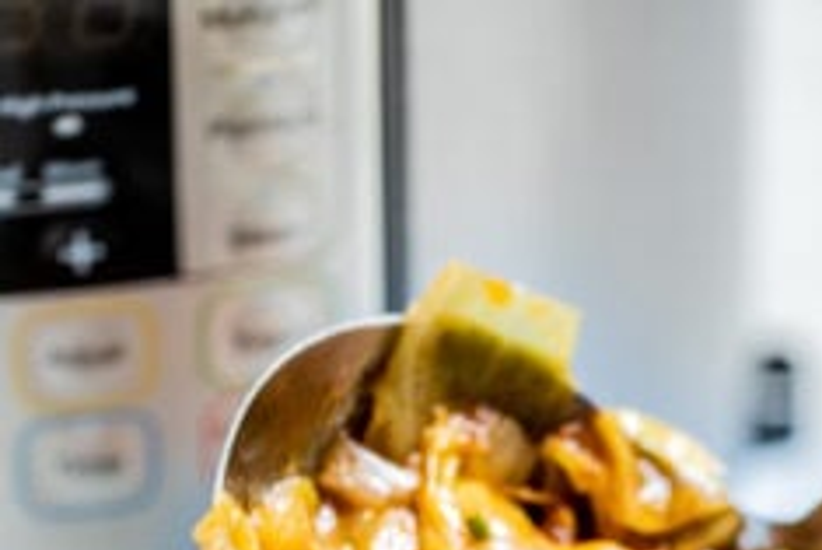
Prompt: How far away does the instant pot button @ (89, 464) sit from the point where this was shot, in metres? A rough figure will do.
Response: The camera is 0.75 metres from the instant pot button @ (89, 464).

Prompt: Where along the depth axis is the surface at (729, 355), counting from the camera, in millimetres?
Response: That's 817 millimetres.

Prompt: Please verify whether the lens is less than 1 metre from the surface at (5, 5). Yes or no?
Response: yes

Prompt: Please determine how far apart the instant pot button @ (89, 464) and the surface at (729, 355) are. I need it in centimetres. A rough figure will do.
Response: They're about 12 centimetres apart.

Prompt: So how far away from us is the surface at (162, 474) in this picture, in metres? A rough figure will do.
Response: 0.76 metres from the camera.

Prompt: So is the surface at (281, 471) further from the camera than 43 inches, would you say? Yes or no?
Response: no

